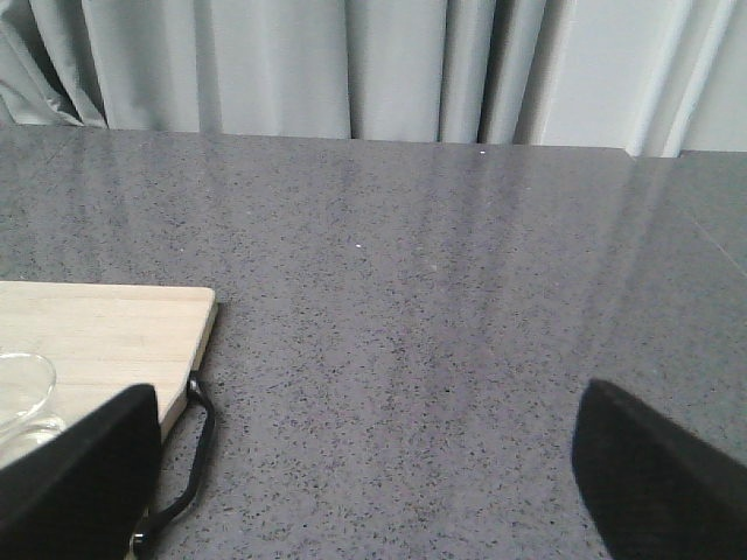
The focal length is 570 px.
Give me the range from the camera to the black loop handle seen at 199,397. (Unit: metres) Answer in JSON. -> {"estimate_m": 0.347}
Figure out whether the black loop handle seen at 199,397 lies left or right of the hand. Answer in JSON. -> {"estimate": "left"}
